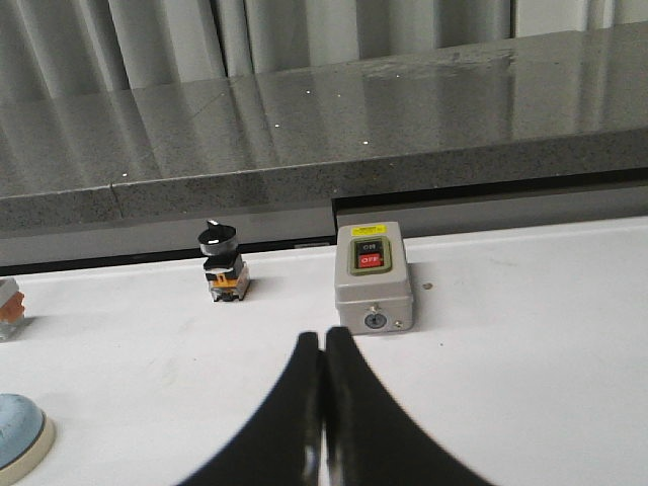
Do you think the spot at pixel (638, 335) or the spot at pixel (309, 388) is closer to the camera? the spot at pixel (309, 388)
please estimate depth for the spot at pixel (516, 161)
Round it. The camera is 46 centimeters from the spot at pixel (516, 161).
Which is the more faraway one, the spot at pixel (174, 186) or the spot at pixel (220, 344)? The spot at pixel (174, 186) is deeper.
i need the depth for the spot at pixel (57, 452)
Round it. The spot at pixel (57, 452) sits about 33 centimeters away.
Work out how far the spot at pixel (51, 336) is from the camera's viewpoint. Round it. Maybe 45 centimeters.
